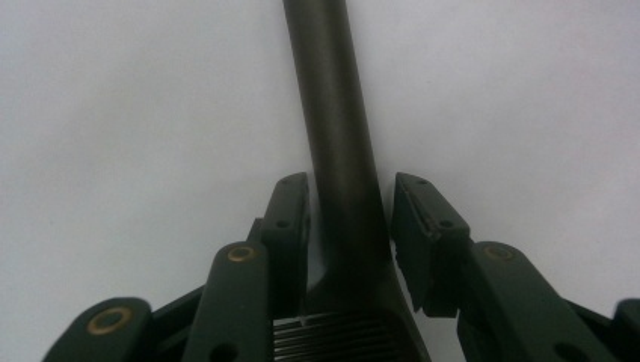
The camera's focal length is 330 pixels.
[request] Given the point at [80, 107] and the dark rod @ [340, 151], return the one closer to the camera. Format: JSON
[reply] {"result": "dark rod @ [340, 151]"}
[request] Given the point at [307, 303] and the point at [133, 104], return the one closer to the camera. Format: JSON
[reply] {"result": "point at [307, 303]"}
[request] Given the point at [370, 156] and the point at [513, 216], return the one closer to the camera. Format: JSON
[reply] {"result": "point at [370, 156]"}
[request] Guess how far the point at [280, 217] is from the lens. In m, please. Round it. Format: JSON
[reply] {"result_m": 0.07}
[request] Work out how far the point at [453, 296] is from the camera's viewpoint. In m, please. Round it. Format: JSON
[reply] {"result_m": 0.07}
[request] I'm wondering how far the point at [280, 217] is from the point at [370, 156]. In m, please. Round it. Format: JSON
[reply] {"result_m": 0.03}
